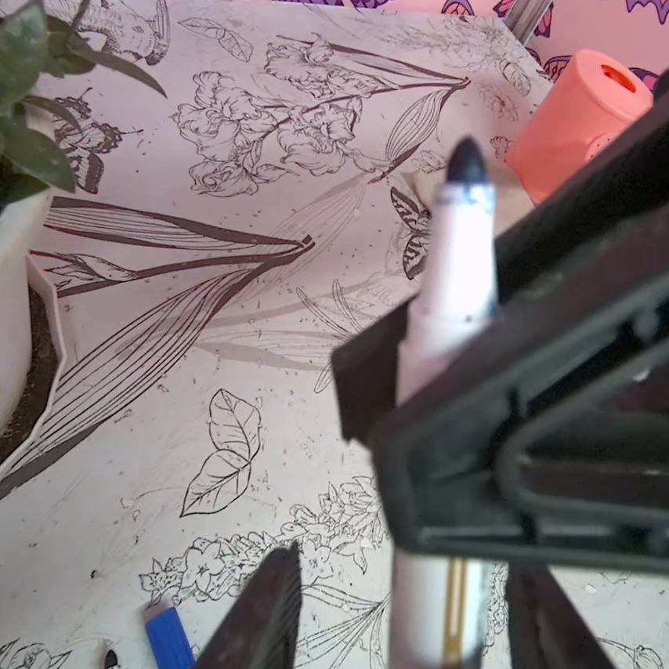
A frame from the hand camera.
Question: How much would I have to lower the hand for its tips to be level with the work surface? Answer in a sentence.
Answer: The fingertips are 198 mm off the work surface.

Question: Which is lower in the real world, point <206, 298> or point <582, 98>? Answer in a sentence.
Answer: The one that's lower is point <206, 298>.

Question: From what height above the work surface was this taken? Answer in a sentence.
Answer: The lens's height over the work surface is 295 mm.

